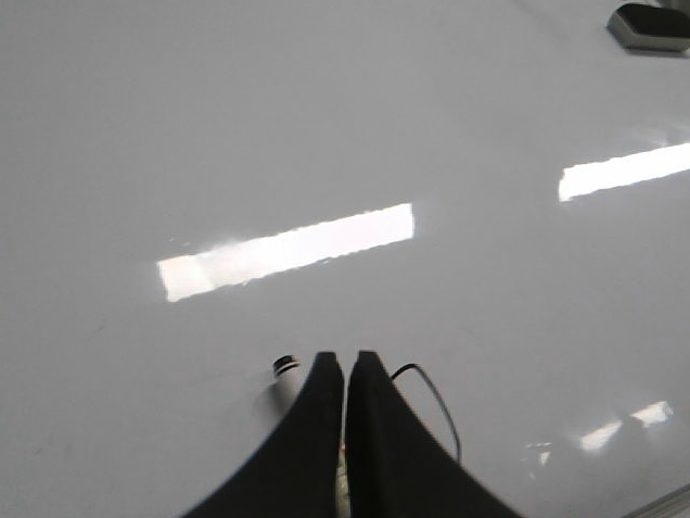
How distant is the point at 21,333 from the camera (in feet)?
1.03

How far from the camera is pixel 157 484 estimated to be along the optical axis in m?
0.29

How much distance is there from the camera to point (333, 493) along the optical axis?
0.07m

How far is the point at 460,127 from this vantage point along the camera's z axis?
49.3cm

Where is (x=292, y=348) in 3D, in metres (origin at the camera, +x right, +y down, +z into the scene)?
(-0.034, 0.057, 0.344)

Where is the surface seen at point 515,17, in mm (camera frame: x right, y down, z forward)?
(198, -279, 614)

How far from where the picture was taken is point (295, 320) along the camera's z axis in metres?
0.35

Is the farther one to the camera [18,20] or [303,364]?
[18,20]

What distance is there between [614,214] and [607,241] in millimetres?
35

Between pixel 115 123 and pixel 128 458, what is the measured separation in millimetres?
246

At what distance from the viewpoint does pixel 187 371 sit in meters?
0.32

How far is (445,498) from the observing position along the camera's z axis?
0.07m

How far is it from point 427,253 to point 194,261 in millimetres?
171

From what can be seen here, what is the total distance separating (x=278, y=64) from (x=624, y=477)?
41.8 cm

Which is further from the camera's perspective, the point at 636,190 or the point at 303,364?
the point at 636,190

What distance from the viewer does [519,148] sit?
1.624ft

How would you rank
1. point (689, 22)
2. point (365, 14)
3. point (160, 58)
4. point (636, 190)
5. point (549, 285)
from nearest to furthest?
point (549, 285), point (160, 58), point (636, 190), point (365, 14), point (689, 22)

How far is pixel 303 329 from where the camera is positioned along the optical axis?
13.87 inches

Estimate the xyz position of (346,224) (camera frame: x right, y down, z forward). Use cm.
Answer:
(0.1, -2.6, 40.5)

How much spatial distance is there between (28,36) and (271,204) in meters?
0.25

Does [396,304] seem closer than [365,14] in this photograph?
Yes

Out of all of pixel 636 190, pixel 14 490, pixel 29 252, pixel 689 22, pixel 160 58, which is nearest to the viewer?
pixel 14 490

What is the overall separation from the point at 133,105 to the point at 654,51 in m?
0.60
